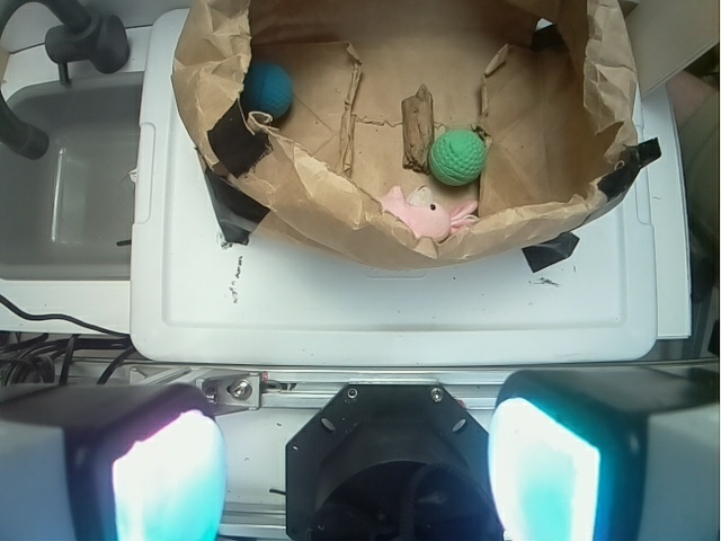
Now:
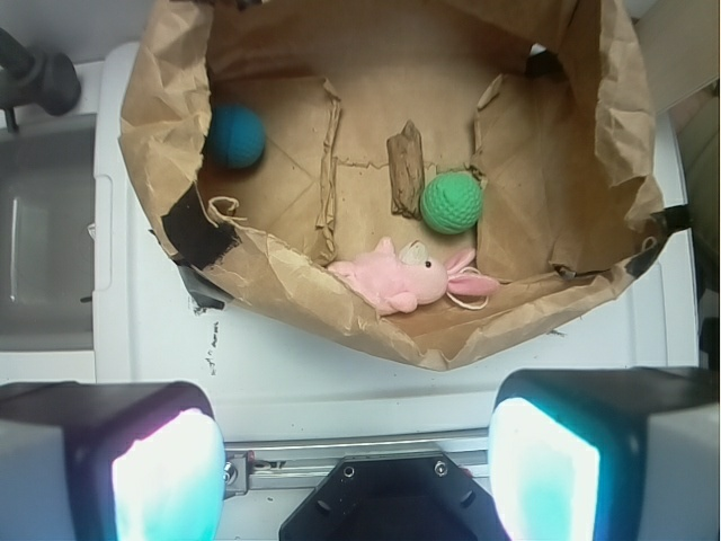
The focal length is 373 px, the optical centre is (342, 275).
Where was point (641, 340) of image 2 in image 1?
[631, 293]
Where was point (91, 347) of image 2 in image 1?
[128, 277]
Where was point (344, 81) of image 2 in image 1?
[365, 49]
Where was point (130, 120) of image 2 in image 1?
[182, 60]
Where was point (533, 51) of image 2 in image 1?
[538, 26]
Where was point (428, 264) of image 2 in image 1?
[433, 207]
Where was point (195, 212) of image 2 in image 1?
[237, 123]
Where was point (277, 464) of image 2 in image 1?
[288, 386]
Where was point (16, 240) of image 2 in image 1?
[60, 187]
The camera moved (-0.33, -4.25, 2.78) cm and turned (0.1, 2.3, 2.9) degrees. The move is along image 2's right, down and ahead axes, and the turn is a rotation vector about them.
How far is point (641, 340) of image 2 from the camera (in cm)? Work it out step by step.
Match in image 1: (631, 293)
Lens distortion: too large to triangulate
Estimated depth ≈ 25.9 cm
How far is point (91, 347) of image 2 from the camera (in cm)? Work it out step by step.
Match in image 1: (128, 277)
Lens distortion: too large to triangulate
Estimated depth ≈ 26.4 cm
